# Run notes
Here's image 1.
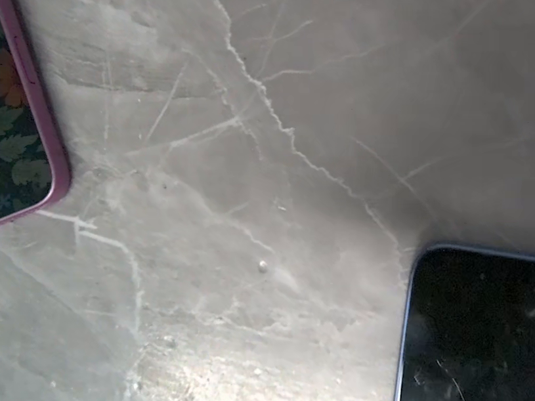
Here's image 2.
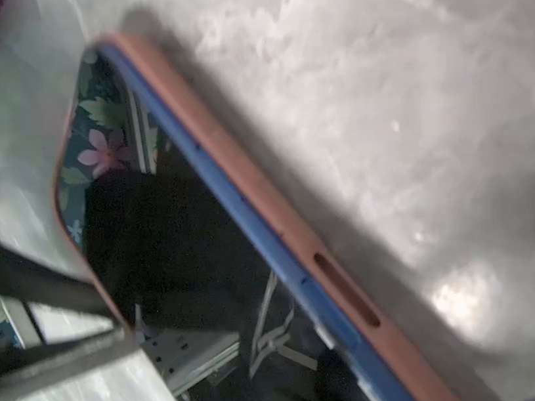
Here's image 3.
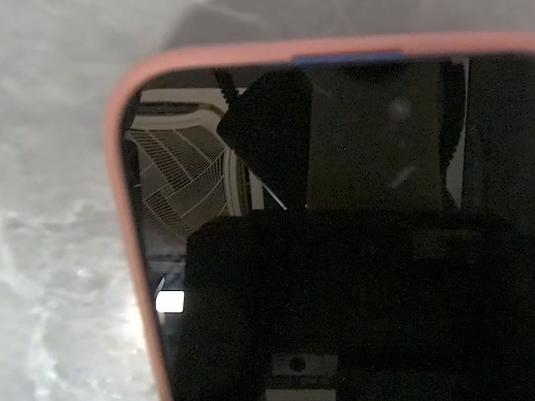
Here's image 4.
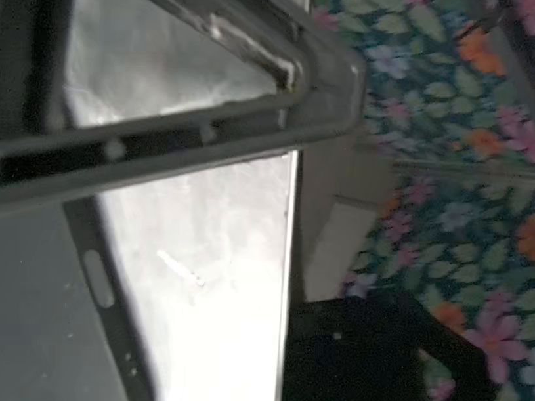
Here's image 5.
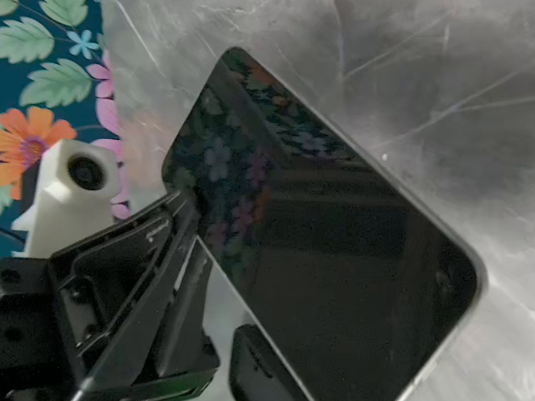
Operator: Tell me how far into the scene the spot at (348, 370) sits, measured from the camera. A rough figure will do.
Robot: 132 mm
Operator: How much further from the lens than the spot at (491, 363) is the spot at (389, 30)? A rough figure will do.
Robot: 27 mm
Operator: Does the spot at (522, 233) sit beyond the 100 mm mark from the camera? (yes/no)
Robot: yes
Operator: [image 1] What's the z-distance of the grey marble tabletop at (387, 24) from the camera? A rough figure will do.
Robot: 158 mm
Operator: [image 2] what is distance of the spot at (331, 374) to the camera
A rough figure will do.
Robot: 100 mm
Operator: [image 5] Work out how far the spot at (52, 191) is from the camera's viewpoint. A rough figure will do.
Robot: 261 mm
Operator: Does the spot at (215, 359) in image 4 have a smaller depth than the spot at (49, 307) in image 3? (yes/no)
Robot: no
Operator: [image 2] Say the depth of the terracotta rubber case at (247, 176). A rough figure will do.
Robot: 114 mm
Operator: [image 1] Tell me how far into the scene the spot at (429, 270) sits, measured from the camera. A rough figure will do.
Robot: 149 mm
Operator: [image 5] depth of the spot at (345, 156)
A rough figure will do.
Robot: 148 mm
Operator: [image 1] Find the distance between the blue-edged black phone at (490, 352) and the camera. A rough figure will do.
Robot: 145 mm
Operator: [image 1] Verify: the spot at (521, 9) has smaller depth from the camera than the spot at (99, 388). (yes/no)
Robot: yes
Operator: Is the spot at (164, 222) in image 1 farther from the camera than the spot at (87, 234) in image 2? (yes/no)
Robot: yes
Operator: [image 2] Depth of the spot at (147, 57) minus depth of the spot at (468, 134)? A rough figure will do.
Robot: 52 mm
